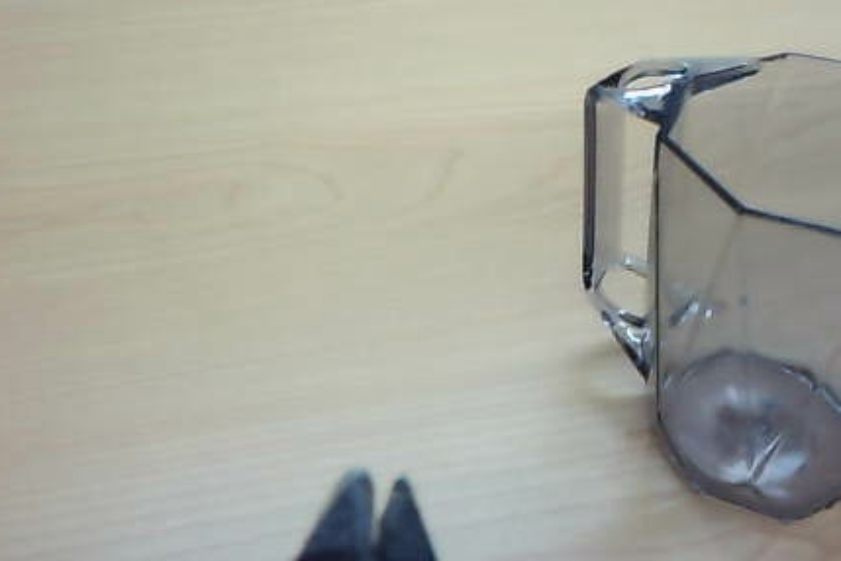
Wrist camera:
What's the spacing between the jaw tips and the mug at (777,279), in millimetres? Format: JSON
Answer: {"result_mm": 123}
